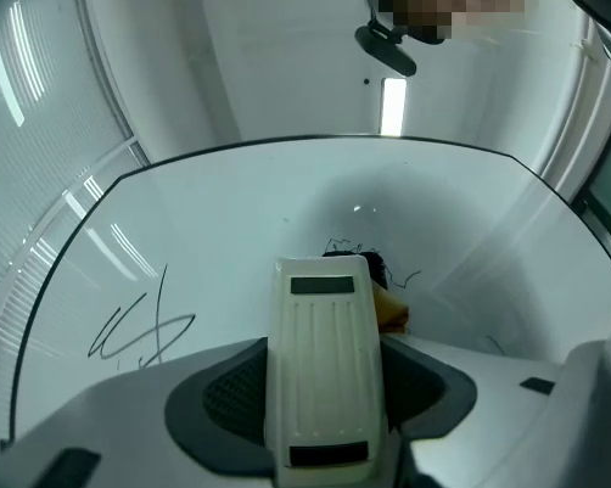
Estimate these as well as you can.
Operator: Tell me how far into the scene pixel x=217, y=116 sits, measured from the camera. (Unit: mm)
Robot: approx. 1483 mm
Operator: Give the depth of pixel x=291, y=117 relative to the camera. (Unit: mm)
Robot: approx. 1566 mm
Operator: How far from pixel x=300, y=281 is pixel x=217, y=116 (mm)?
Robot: approx. 2046 mm
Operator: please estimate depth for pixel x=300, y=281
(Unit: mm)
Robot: approx. 99 mm
